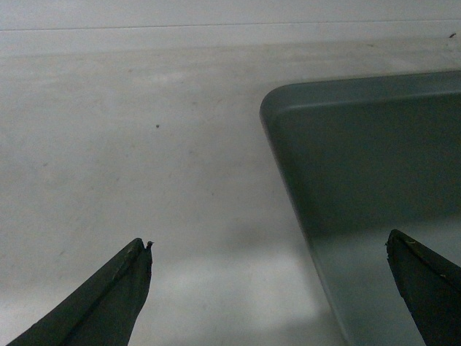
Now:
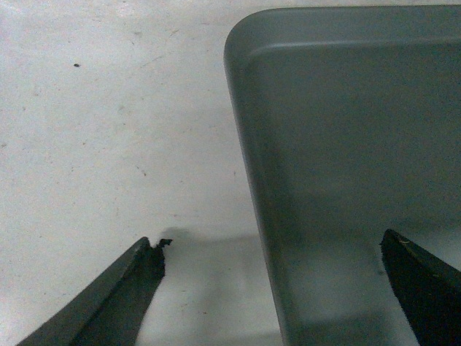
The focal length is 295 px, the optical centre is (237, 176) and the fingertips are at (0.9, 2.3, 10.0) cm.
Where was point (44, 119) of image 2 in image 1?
[141, 161]
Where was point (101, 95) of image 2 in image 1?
[176, 144]
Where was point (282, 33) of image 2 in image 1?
[296, 99]
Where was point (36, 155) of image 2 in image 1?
[139, 185]
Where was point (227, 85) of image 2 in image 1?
[263, 132]
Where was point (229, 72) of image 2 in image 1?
[264, 123]
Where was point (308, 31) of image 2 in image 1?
[313, 96]
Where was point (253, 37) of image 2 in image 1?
[278, 102]
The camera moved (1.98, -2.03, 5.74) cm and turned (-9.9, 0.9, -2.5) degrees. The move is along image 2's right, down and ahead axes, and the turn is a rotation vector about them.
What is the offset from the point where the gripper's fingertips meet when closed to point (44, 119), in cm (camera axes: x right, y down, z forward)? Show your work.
Match in image 1: (141, 161)
Lens distortion: small
Corrected for the turn = (141, 161) rotated by (9.9, -0.9, 2.5) degrees = (135, 104)
Shift in x = 135 - 44 = 91 px
Pixels from centre = 135 - 237 = -102 px
Depth = (focal length · move right - pixels from centre · move ahead) / shift = (295 · 1.98 - (-102) · 5.74) / 91 = (584.1 - (-585.48)) / 91 = 1169.58 / 91 = 12.9 cm
Right of the camera = (x - centre x) · depth / focal length = (44 - 237) · 12.9 / 295 = -8.4 cm
Down from the camera = (y - centre y) · depth / focal length = (119 - 176) · 12.9 / 295 = -2.5 cm
Offset = (right, down, depth) - fingertips = (-8.4, -2.5, 12.9) - (0.9, 2.3, 10.0) = (-9.3, -4.8, 2.9) cm
Between the fingers? no
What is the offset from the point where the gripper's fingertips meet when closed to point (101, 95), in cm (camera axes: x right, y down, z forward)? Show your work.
Match in image 1: (176, 144)
Lens distortion: small
Corrected for the turn = (176, 144) rotated by (9.9, -0.9, 2.5) degrees = (172, 88)
Shift in x = 172 - 101 = 71 px
Pixels from centre = 172 - 237 = -65 px
Depth = (focal length · move right - pixels from centre · move ahead) / shift = (295 · 1.98 - (-65) · 5.74) / 71 = (584.1 - (-373.1)) / 71 = 957.2 / 71 = 13.5 cm
Right of the camera = (x - centre x) · depth / focal length = (101 - 237) · 13.5 / 295 = -6.2 cm
Down from the camera = (y - centre y) · depth / focal length = (95 - 176) · 13.5 / 295 = -3.7 cm
Offset = (right, down, depth) - fingertips = (-6.2, -3.7, 13.5) - (0.9, 2.3, 10.0) = (-7.1, -6.0, 3.5) cm
Between the fingers? no
